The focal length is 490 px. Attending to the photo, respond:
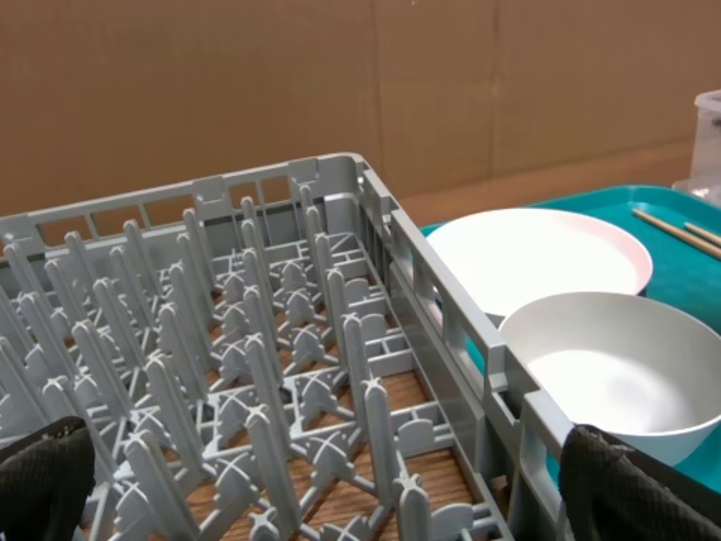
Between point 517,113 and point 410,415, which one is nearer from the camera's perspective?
point 410,415

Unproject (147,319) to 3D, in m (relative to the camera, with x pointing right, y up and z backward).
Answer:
(-0.183, -0.042, -0.408)

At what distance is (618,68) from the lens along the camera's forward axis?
0.62 m

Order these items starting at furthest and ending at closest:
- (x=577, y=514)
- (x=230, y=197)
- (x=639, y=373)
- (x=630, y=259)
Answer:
(x=230, y=197)
(x=630, y=259)
(x=639, y=373)
(x=577, y=514)

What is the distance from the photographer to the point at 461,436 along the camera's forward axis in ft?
0.88

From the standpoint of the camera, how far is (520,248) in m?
0.47

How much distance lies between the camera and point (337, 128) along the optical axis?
57.2 centimetres

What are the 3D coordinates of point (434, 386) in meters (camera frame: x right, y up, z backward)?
(0.046, -0.073, -0.309)

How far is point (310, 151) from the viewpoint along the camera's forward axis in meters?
0.58

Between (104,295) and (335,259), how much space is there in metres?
0.21

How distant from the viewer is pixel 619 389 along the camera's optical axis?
0.31 metres

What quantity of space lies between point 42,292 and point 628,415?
1.631ft

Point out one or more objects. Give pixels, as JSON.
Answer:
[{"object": "grey dish rack", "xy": [223, 301]}]

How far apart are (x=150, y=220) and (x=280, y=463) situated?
36.0 cm

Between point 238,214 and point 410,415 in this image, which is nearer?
point 410,415

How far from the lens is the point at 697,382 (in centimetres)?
28.1

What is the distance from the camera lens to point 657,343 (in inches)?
12.13

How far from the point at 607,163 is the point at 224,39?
20.35 inches
